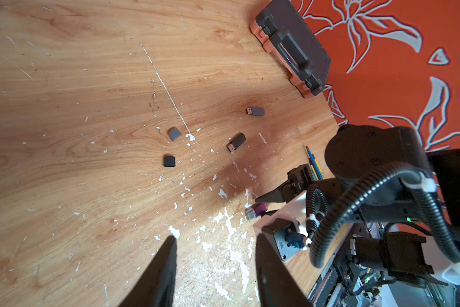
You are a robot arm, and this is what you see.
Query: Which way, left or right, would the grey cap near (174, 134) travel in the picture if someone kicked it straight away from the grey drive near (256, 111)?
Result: Left
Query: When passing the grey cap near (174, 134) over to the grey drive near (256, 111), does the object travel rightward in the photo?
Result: Yes
